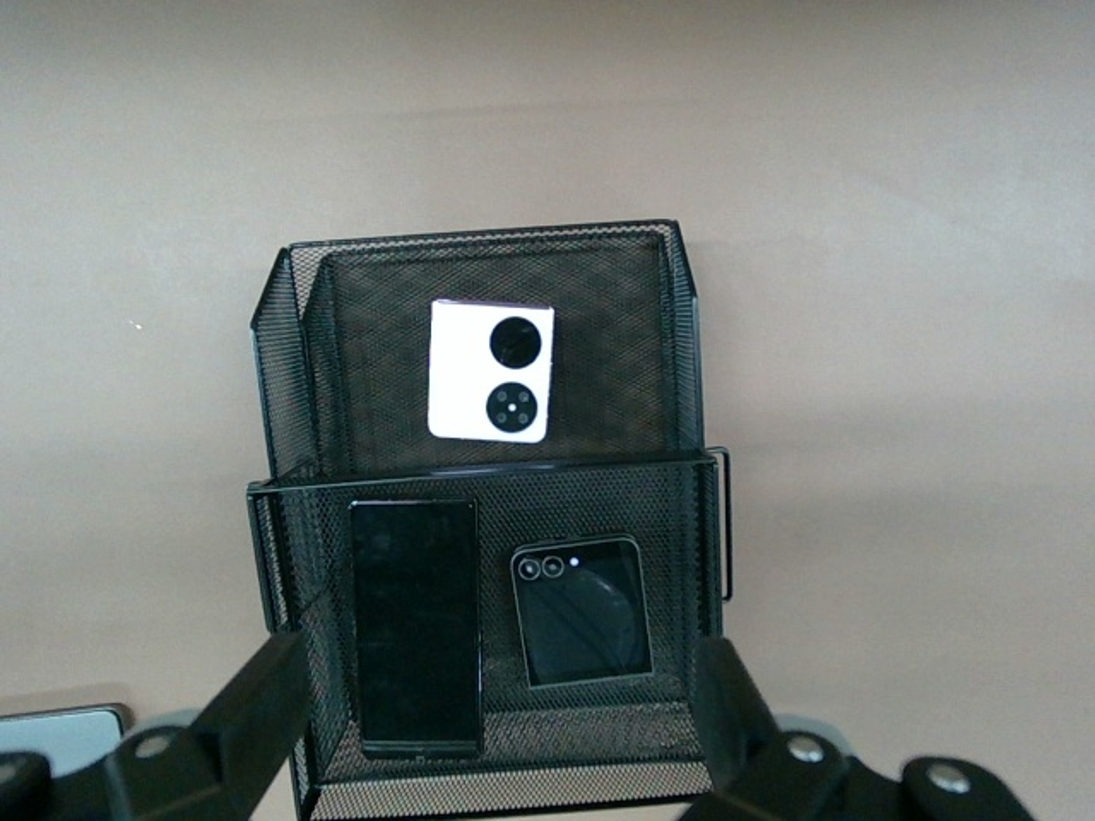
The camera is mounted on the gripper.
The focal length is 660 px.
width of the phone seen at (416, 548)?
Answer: Roughly 6.8 cm.
